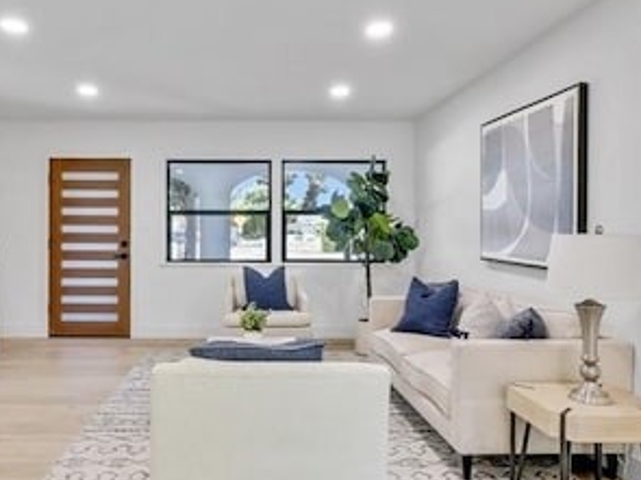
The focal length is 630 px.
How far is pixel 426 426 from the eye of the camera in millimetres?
4218

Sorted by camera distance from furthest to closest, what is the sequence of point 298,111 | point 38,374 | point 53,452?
1. point 298,111
2. point 38,374
3. point 53,452

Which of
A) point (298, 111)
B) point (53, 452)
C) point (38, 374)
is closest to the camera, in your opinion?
point (53, 452)

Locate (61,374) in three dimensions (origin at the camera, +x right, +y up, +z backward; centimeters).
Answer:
(-227, -118, -534)

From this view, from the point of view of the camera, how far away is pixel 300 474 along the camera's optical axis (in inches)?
81.7

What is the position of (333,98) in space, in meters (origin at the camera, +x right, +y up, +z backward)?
(0.10, 1.36, -6.12)

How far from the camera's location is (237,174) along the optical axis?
7308 mm

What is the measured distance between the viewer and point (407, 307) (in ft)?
16.8

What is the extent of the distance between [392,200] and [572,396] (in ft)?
15.5

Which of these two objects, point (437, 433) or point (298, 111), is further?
point (298, 111)

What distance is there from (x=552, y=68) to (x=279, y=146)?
3711mm

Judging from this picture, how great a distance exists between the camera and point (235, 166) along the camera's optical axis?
729 cm

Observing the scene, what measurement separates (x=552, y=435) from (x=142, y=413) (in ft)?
8.79

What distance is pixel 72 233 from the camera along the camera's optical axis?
7091 mm

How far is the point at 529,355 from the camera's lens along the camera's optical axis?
10.7ft

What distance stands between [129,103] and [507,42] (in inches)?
141

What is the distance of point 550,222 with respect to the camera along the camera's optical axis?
4093 mm

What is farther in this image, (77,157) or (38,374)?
(77,157)

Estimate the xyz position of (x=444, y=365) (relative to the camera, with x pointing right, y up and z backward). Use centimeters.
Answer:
(70, -73, -380)

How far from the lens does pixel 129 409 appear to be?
14.3ft

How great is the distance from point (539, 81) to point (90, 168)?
495 cm

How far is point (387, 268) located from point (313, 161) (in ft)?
4.95

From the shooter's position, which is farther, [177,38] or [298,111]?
[298,111]
